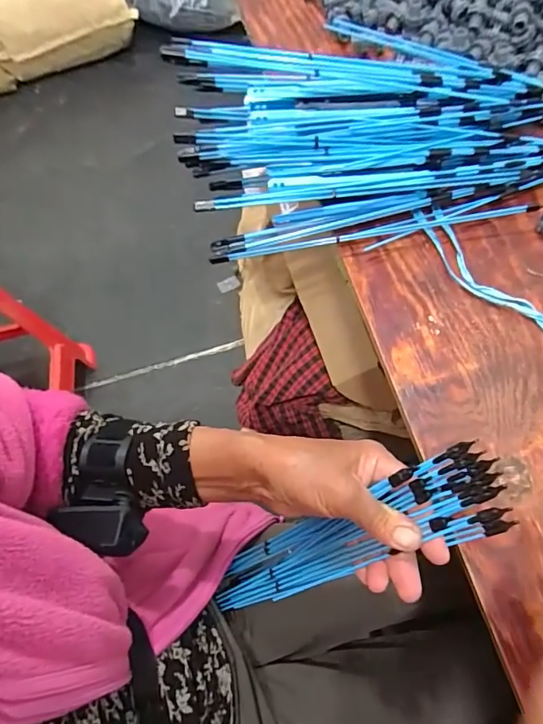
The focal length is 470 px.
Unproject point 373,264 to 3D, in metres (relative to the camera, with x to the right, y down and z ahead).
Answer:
(0.100, -0.088, 0.451)

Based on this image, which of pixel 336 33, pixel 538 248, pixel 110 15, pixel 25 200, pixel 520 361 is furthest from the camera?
pixel 110 15

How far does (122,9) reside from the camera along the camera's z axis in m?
2.287

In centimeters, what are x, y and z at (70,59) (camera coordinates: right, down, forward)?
(-85.2, -129.0, 236.8)

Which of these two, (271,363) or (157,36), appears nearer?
(271,363)

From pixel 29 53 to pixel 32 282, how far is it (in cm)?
123.9

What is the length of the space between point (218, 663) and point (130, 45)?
2747 millimetres

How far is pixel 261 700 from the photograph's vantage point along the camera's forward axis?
439 millimetres

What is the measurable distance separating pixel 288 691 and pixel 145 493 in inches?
11.28

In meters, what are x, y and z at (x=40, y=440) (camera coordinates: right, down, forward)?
(-0.163, 0.061, 0.356)

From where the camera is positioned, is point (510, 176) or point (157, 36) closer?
point (510, 176)

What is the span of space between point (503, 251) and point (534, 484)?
0.749ft

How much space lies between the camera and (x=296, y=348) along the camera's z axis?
78.2cm

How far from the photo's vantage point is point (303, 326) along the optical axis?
0.775 meters

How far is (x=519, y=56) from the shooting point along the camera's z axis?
539 millimetres

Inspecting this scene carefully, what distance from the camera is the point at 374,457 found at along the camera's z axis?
316mm

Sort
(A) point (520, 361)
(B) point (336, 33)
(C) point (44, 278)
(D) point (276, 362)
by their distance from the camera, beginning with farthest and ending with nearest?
1. (C) point (44, 278)
2. (D) point (276, 362)
3. (B) point (336, 33)
4. (A) point (520, 361)

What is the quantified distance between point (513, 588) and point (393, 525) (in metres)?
0.100

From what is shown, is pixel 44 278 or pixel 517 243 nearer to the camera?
pixel 517 243

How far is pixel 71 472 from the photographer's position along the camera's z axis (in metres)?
0.358

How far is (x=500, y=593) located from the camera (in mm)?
292

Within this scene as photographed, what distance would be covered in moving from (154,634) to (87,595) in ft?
0.388

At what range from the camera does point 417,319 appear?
41.1 cm
